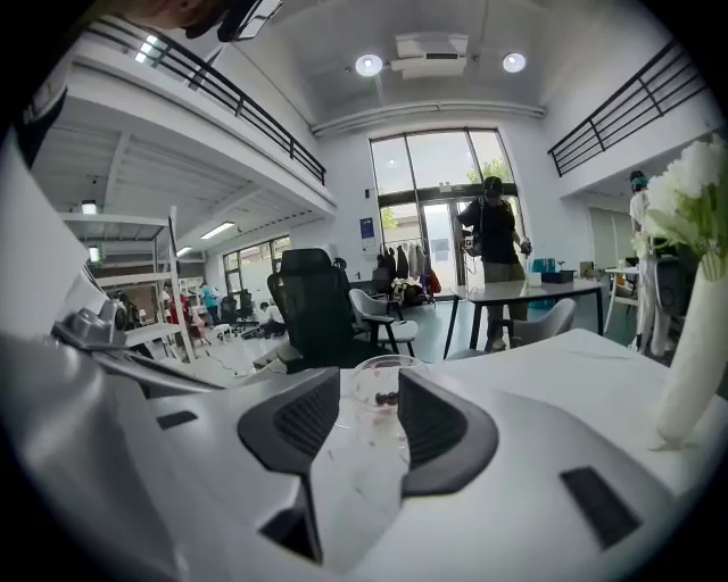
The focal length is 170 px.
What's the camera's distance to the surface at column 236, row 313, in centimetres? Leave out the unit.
433.4
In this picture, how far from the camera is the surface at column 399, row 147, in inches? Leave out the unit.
140.4
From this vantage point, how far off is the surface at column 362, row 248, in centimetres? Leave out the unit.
383.5
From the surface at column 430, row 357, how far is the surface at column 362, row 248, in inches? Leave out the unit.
110.7
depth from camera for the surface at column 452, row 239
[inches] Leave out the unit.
140.3
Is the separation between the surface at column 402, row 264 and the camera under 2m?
no
